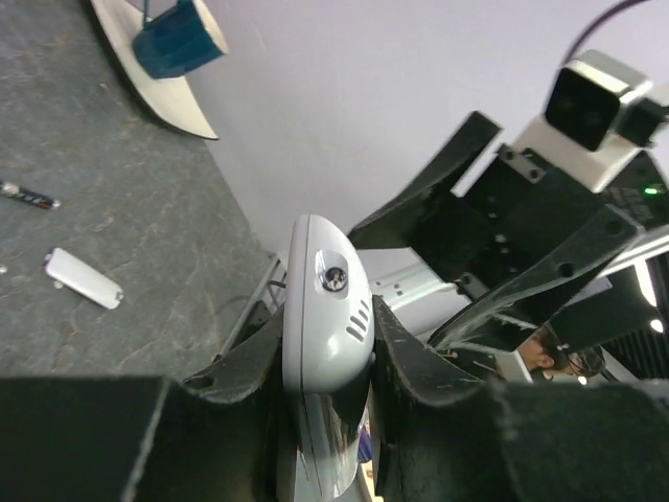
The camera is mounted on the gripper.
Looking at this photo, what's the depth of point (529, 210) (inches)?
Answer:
roughly 9.7 inches
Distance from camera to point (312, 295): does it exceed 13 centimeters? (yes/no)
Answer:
no
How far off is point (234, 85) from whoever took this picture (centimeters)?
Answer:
roughly 72.1 centimeters
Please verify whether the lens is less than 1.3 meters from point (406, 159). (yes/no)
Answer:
yes
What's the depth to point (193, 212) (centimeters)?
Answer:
roughly 55.9 centimeters
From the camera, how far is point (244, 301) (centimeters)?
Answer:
roughly 59.2 centimeters
